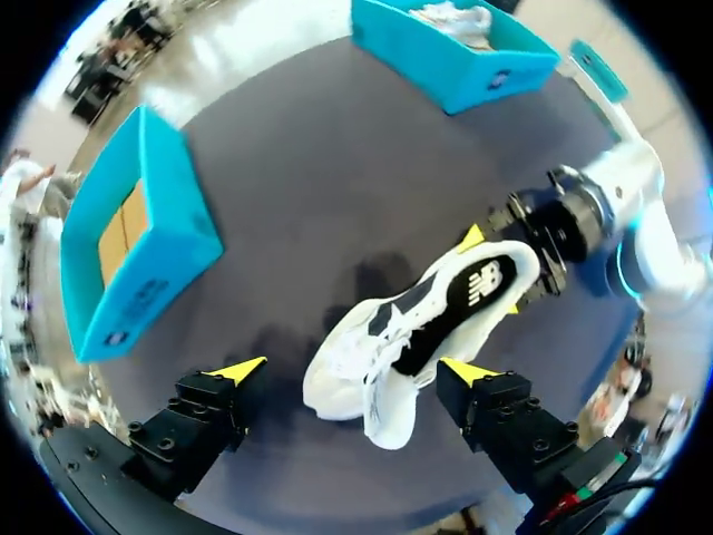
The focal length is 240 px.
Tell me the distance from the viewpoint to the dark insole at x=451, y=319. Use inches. 9.7 inches.
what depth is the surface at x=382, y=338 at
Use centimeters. Somewhere near 20.9 centimeters.
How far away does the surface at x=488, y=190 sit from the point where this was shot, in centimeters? Close to 29.3 centimeters.
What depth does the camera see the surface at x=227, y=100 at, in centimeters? It's roughly 32.4 centimeters from the lens.
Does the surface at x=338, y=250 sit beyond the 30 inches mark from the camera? no
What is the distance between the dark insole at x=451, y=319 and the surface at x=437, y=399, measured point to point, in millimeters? Somewhere around 125 millimeters.
